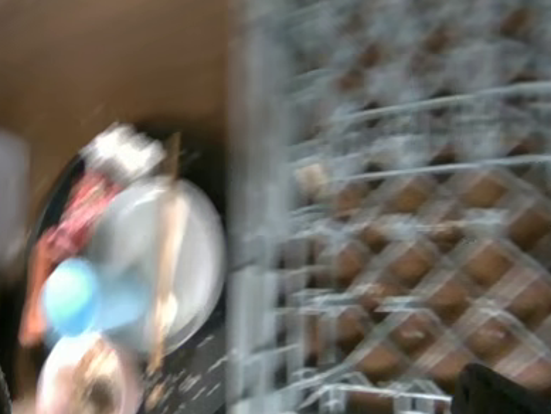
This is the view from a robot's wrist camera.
- I need to know: is pixel 26,258 nearer the camera than pixel 242,285 is?
A) No
B) Yes
- A
- I need to know: is pixel 499,119 nearer the camera than pixel 190,146 is?
A) Yes
B) No
- A
- I need to know: is pixel 36,309 nearer the camera than pixel 380,224 is?
A) Yes
B) No
- B
- Work out how far pixel 380,224 is from pixel 242,285.
A) 131mm
B) 258mm
- A
